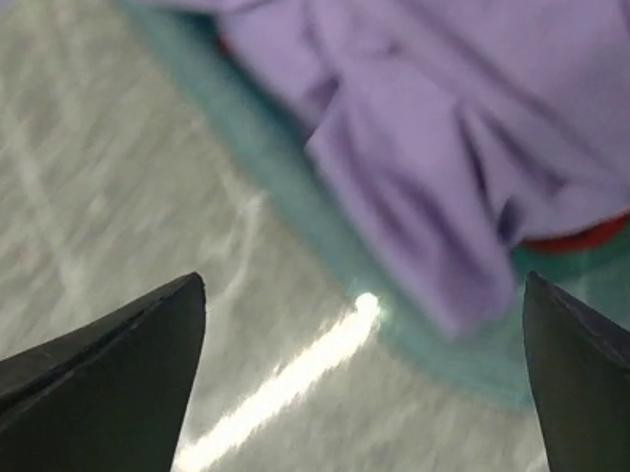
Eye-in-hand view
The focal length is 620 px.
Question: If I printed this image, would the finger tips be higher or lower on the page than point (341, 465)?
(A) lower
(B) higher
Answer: B

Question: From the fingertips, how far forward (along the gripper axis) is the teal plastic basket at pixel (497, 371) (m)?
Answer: 0.019 m.

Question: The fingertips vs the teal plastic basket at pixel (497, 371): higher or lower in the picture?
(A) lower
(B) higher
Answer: B

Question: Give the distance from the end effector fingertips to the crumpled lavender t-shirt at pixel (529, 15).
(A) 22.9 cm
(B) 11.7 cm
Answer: B

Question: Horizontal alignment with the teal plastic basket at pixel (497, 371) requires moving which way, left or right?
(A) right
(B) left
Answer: A

